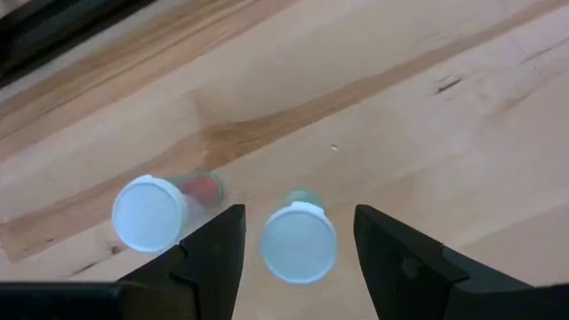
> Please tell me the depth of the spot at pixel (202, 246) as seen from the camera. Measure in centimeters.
7.2
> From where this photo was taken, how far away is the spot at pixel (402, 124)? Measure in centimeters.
15.6
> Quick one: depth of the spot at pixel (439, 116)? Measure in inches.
6.1
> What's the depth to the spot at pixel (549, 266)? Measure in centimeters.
15.5
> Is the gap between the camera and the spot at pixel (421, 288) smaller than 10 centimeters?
yep
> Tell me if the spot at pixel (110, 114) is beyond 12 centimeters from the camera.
yep
